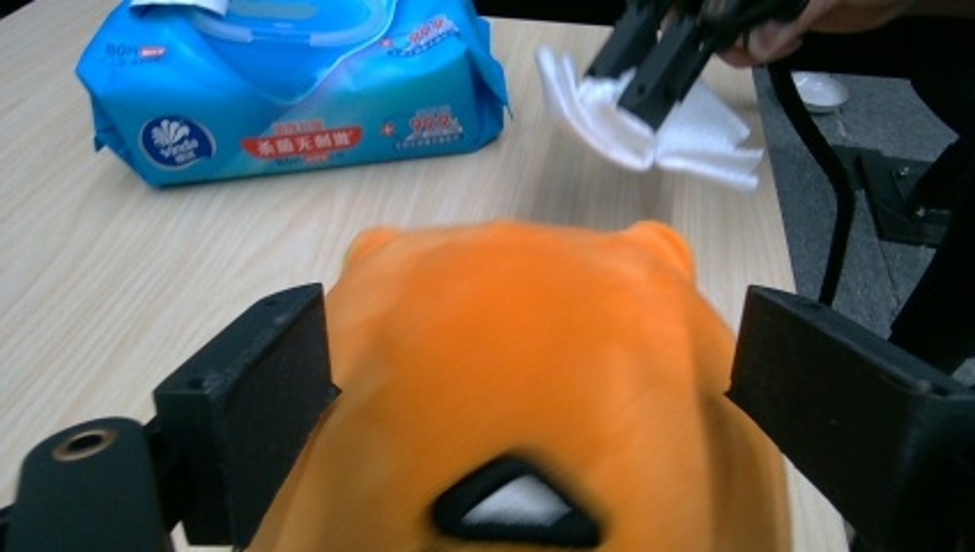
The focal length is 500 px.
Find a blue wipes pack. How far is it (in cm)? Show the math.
Location: (288, 93)
Endpoints: (88, 94), (507, 94)
Size in the image = 507 - 88 = 419 px
Actual size ≈ 20.1 cm
Distance from the camera = focal length · actual size / size in the image = 500 · 20.1 / 419 = 24.0 cm
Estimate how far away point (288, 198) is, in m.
0.269
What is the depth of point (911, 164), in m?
1.191
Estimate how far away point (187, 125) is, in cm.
24.4
